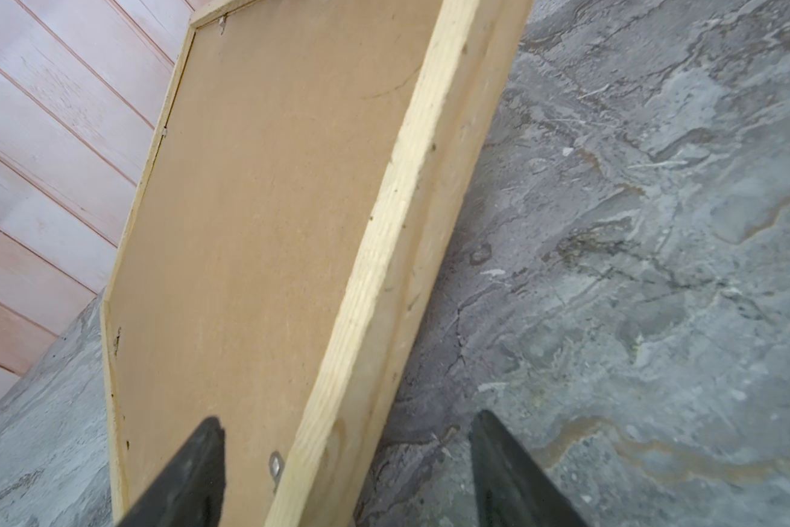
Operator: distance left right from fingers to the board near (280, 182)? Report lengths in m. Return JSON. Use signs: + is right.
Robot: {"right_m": -0.028}
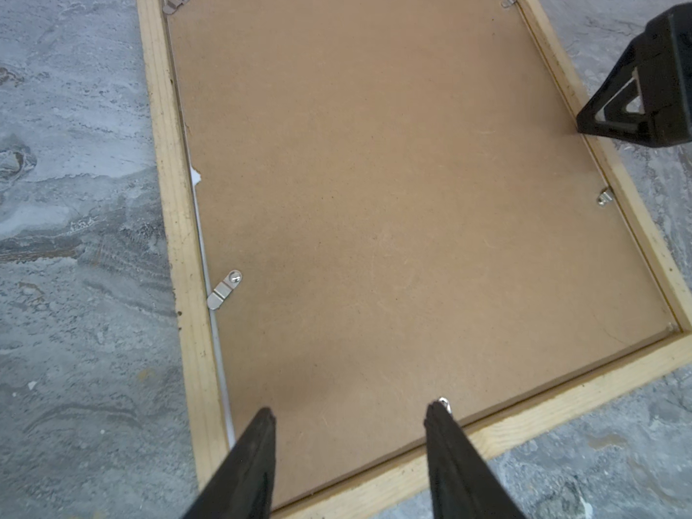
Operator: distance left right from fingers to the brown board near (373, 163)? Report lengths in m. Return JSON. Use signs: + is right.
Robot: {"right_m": 0.020}
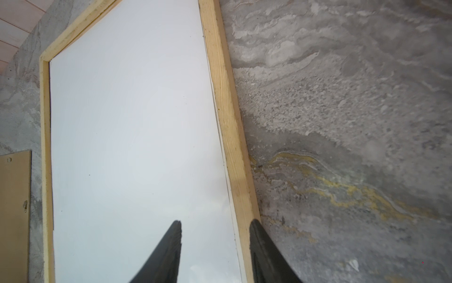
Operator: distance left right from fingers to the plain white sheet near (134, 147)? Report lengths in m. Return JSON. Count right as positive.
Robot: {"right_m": -0.089}
